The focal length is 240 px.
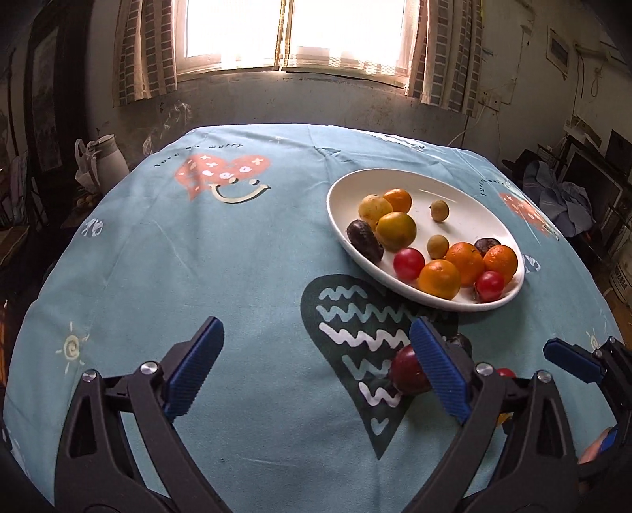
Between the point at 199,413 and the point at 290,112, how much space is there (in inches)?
41.99

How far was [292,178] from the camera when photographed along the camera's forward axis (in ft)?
1.066

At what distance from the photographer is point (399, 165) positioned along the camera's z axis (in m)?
0.401

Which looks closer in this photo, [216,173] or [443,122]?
[216,173]

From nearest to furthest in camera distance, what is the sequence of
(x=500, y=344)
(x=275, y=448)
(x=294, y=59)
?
(x=275, y=448) → (x=500, y=344) → (x=294, y=59)

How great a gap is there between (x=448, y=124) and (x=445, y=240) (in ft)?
3.441

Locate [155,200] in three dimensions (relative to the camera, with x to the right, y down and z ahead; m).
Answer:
(-0.210, -0.065, 0.262)

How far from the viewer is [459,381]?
65 mm

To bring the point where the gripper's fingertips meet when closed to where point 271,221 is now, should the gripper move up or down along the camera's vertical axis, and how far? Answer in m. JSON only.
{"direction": "up", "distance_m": 0.066}

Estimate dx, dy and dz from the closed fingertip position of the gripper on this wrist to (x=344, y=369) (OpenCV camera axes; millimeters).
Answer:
(20, 49, 25)

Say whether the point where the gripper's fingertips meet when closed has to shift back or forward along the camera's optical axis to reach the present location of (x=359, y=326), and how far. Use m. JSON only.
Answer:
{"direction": "forward", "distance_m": 0.049}

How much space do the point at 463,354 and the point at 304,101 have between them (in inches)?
41.86

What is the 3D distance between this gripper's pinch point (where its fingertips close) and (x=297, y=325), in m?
0.053

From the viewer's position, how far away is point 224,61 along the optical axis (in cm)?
72.8

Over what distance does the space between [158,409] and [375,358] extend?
0.151 m

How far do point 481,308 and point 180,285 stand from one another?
0.254 metres

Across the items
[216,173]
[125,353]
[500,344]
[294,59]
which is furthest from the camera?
[294,59]

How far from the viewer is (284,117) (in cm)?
93.4

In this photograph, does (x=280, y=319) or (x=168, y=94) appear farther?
(x=168, y=94)

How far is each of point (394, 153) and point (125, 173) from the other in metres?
0.864

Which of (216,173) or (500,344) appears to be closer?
(500,344)

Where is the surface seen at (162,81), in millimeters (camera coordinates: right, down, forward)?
(-638, -699, 668)

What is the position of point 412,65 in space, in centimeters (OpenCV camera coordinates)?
(38.1, -72.7, 69.3)

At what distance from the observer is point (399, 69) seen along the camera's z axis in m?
0.792

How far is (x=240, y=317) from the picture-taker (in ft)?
0.574

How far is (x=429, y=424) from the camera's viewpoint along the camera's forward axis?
4.95 inches

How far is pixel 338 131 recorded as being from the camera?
52.0 centimetres
